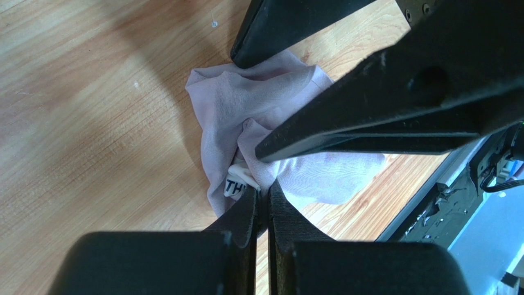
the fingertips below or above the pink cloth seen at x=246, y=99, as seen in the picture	below
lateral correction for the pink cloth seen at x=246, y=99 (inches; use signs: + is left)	+0.3
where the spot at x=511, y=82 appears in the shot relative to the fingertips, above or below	above
